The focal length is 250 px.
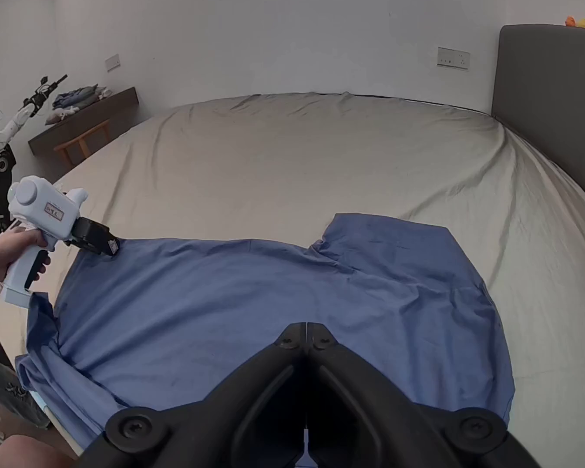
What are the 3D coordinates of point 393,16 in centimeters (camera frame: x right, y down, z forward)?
(46.5, -102.5, 79.5)

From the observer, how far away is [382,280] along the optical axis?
0.288m

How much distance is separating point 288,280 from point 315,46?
3.991 feet

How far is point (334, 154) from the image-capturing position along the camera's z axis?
0.580 meters

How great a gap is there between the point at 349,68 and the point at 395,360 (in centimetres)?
128.0

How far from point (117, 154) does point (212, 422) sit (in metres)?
1.132

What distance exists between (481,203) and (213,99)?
147.8 centimetres

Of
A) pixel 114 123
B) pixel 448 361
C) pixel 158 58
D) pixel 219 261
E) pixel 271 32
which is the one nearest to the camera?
pixel 448 361

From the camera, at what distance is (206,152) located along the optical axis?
0.678 metres

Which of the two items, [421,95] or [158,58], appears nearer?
[421,95]

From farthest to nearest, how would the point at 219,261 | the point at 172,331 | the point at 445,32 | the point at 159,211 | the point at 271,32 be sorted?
the point at 271,32 → the point at 445,32 → the point at 159,211 → the point at 219,261 → the point at 172,331

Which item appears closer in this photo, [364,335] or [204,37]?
[364,335]

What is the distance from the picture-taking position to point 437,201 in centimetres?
40.1

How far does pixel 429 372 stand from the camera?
195mm

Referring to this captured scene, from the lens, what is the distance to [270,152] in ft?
2.041

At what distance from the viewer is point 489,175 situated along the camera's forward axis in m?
0.455

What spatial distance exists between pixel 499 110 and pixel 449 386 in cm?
130.9

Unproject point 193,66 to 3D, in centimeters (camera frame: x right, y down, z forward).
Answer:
(-61.0, -99.6, 119.1)

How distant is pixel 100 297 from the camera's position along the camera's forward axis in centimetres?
30.3

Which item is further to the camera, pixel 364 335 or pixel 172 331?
pixel 172 331

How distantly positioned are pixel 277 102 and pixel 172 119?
570 mm

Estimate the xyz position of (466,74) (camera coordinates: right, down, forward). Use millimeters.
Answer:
(874, -804, 864)

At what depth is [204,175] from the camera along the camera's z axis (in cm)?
56.1
